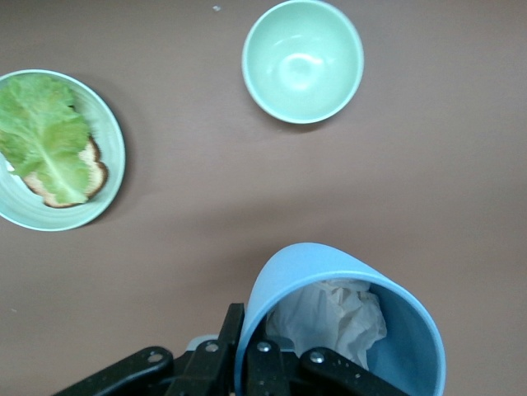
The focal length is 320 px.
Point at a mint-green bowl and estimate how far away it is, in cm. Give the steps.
Location: (302, 57)
Edges: (242, 61), (363, 61)
Size in the image = 363 - 242 = 121 px
Physical size ≈ 13.8 cm
Depth = focal length × physical size / size in the image = 320 × 13.8 / 121 = 36.5 cm
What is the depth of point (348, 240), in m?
0.44
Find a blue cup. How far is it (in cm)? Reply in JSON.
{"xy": [408, 359], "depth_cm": 14.2}
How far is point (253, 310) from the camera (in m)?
0.13
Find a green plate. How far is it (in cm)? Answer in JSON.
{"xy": [22, 206], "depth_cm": 41.3}
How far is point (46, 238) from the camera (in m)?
0.43
